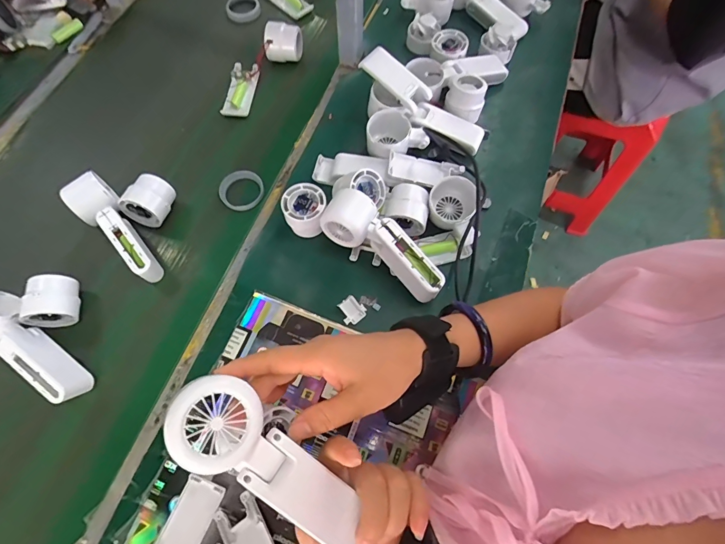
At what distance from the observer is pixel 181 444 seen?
0.732ft

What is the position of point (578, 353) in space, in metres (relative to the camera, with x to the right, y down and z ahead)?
(0.151, 0.057, 0.265)

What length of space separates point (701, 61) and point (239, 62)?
0.800m

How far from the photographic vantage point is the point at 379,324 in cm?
46.0

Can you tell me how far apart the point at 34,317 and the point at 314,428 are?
1.226 ft

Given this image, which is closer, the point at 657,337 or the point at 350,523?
the point at 657,337

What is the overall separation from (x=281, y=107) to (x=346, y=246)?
27.4 centimetres

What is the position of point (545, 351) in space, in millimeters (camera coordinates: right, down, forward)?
(137, 60, 285)

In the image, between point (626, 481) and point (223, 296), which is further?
point (223, 296)

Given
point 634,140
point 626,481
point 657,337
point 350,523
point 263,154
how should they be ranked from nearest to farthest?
point 626,481 → point 657,337 → point 350,523 → point 263,154 → point 634,140

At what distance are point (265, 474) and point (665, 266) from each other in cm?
29.3

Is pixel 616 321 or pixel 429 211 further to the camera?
pixel 429 211

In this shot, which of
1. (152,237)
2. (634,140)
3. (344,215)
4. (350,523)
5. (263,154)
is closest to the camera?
(350,523)

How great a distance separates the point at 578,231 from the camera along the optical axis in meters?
1.276

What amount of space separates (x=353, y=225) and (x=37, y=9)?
2.238ft

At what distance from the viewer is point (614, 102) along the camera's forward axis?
85.1 centimetres

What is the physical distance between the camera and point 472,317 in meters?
0.340

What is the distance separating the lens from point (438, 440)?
1.325 ft

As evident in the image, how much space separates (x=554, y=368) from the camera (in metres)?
0.267

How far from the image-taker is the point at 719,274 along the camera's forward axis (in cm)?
21.2

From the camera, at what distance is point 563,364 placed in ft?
0.869

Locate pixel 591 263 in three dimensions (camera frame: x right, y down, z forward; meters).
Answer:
(0.734, -0.027, 1.219)

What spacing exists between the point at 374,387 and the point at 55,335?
0.414 metres
